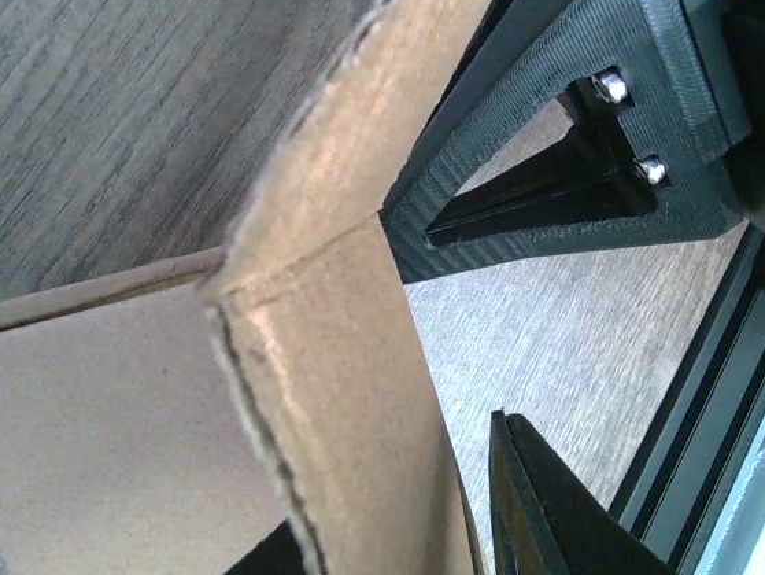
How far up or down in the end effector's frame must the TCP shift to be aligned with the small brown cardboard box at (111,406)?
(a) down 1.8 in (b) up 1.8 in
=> (a)
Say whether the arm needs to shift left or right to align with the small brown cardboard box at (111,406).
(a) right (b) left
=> (b)
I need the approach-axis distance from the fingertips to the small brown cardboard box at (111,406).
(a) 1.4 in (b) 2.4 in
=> (b)
